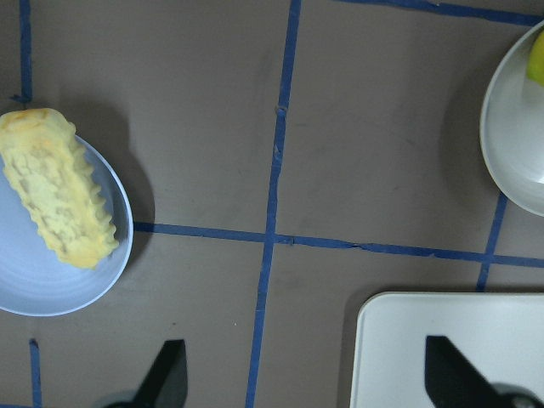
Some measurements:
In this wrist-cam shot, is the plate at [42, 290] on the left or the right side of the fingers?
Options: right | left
left
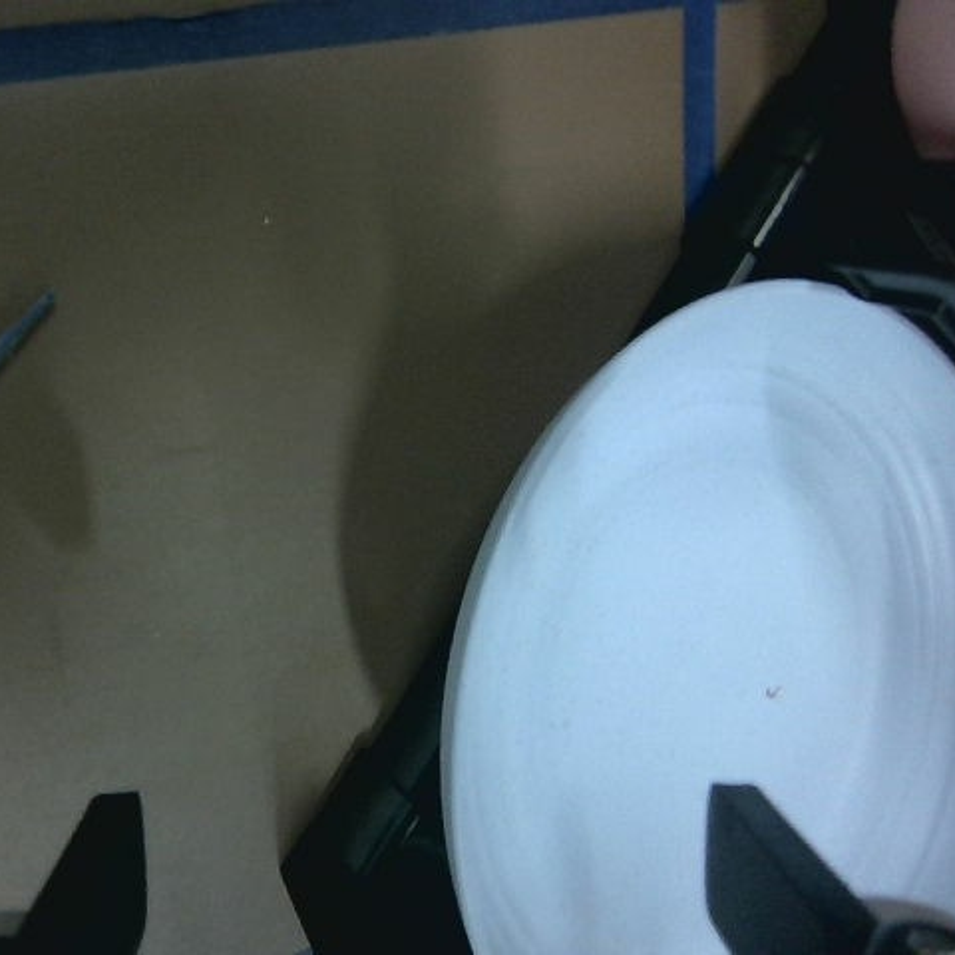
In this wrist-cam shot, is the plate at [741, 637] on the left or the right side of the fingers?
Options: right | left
right
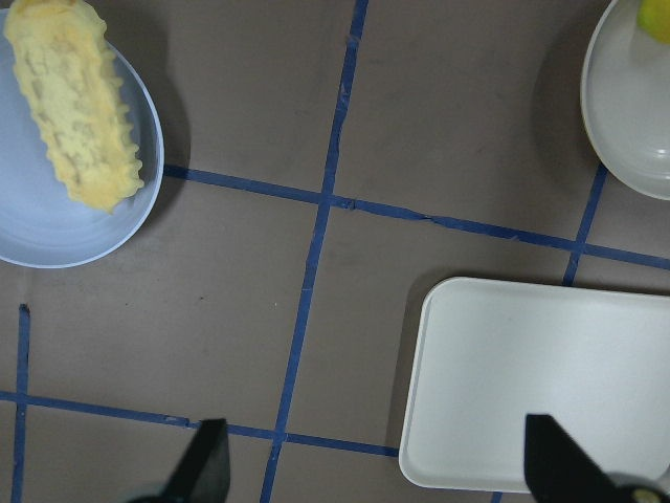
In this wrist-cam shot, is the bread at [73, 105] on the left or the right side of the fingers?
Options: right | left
left
